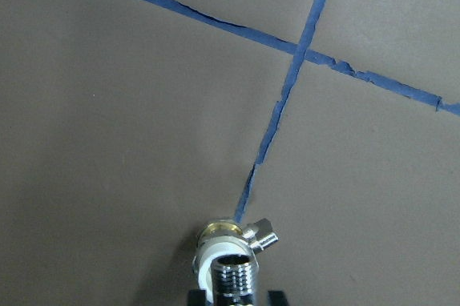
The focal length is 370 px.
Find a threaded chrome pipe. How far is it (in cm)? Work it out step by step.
Location: (234, 271)
Endpoints: (212, 280), (256, 280)
Span in pixels = 256 - 212 = 44 px
Real span ≈ 2.2 cm
Depth = focal length · real span / span in pixels = 370 · 2.2 / 44 = 18.5 cm
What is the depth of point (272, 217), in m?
0.314
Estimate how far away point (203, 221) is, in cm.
31.5
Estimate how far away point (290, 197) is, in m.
0.315
